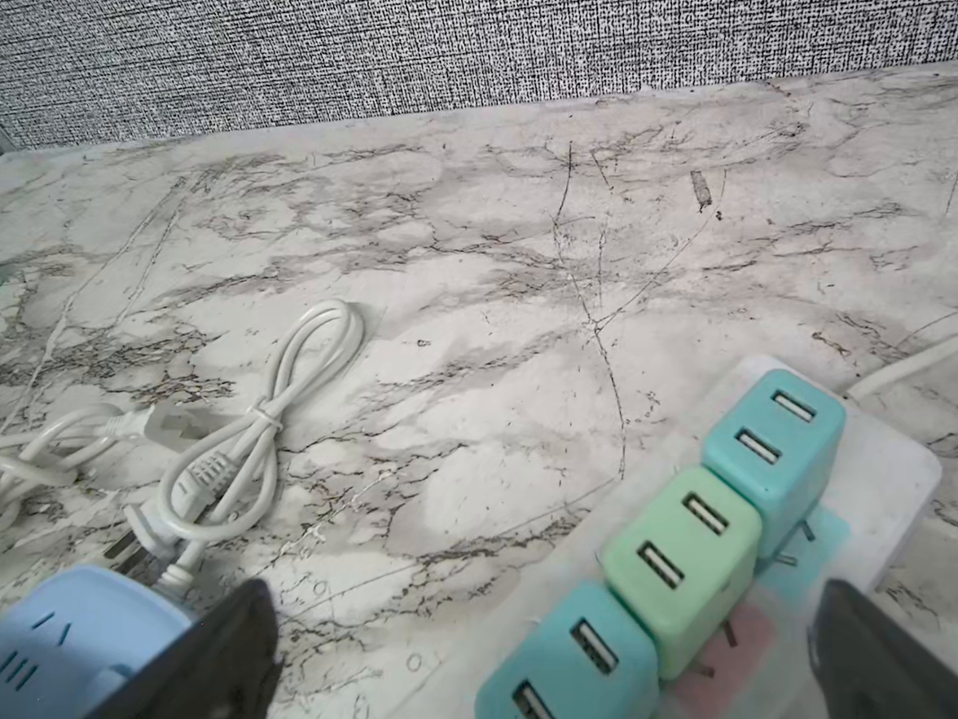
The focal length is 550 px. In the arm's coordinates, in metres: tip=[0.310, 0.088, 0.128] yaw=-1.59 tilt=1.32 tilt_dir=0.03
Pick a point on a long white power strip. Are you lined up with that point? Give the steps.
Long white power strip: at (892, 475)
Going straight down, the gripper lands at: (590, 701)
Gap right in the image ≈ 0.105 m
Gap up in the image ≈ 0.071 m
Image right, in the arm's axes = (cos(yaw), sin(yaw)) = (cos(-1.59), sin(-1.59)) = (-0.019, -1.000)
Image up, in the arm's axes = (-sin(yaw), cos(yaw)) = (1.000, -0.019)
Move = gap right × image right + gap up × image up = 0.105 × (-0.019, -1.000) + 0.071 × (1.000, -0.019) = (0.069, -0.106) m
New position = tip + move = (0.310, 0.088) + (0.069, -0.106) = (0.379, -0.018) m
Length of the move = √(0.069² + (-0.106)²) = 0.126 m
Lined up (within 0.02 m)? 0.126 ≥ 0.02, so no
